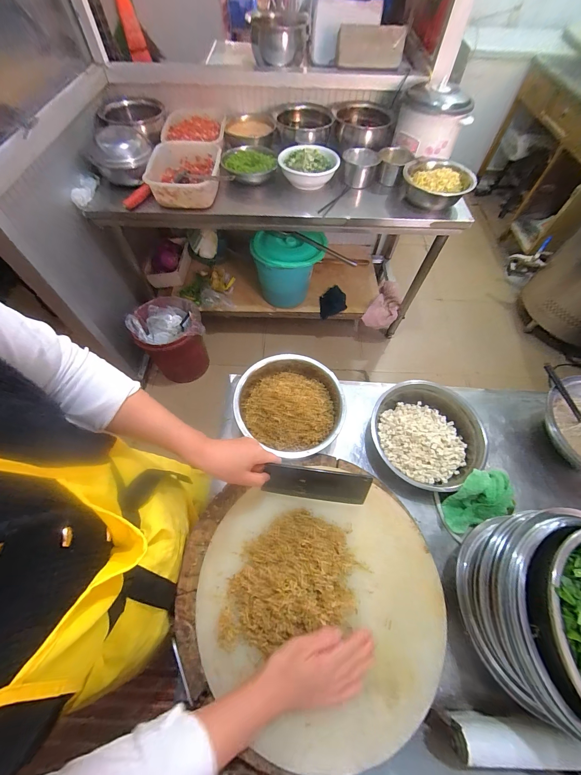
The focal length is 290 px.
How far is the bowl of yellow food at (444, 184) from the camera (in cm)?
120.2
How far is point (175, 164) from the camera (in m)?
1.092
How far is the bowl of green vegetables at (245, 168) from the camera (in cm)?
123.1
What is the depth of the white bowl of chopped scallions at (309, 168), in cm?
121.4
